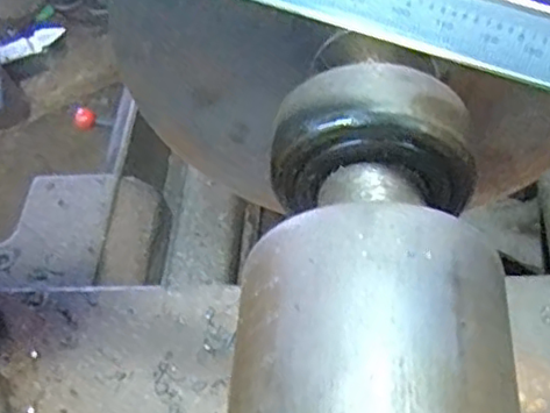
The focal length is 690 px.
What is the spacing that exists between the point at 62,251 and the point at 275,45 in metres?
0.27

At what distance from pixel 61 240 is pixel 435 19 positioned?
347 millimetres

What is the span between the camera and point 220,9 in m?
0.22

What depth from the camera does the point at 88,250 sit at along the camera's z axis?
443 mm

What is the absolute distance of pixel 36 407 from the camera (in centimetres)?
32.5

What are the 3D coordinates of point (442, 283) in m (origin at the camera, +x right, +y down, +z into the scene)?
(0.037, 0.017, 0.145)

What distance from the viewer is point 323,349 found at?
0.14m

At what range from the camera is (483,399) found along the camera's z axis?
0.13m

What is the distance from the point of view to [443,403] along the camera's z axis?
5.05 inches

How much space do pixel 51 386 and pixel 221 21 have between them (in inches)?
7.77

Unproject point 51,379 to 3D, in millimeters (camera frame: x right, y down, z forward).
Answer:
(-101, 81, 334)

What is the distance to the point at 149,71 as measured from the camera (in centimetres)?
24.4

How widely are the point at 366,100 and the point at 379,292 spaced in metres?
0.06

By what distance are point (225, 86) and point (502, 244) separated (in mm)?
374

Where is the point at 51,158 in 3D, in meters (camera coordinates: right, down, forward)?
(-0.142, -0.029, 0.489)

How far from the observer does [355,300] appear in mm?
143

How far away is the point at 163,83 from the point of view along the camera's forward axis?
0.810 ft

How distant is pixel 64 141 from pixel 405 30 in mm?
375
